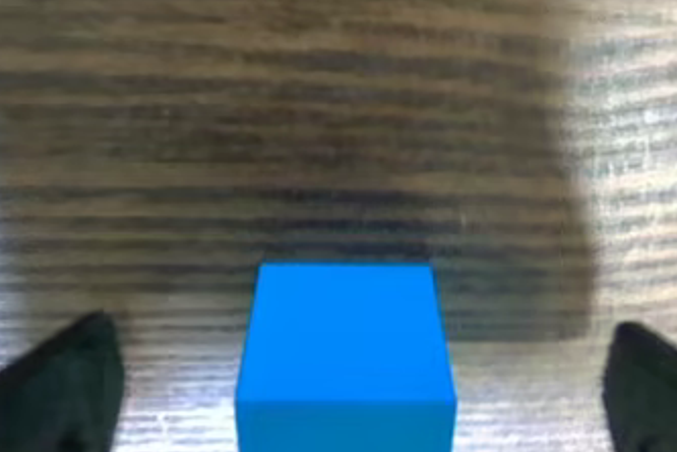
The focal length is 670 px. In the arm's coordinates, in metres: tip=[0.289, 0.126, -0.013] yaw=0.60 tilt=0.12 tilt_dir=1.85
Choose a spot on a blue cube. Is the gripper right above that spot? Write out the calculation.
Blue cube: at (346, 332)
Where the gripper would land: (362, 356)
Offset right in the image ≈ -0.002 m
Offset up in the image ≈ 0.011 m
Image right, in the arm's axes = (cos(yaw), sin(yaw)) = (cos(0.60), sin(0.60)) = (0.825, 0.565)
Image up, in the arm's axes = (-sin(yaw), cos(yaw)) = (-0.565, 0.825)
Move = offset right × image right + offset up × image up = -0.002 × (0.825, 0.565) + 0.011 × (-0.565, 0.825) = (-0.008, 0.008) m
Goal = tip + move = (0.289, 0.126) + (-0.008, 0.008) = (0.281, 0.134) m
Length of the move = √((-0.008)² + 0.008²) = 0.011 m
Lined up (within 0.02 m)? 0.011 < 0.02, so yes
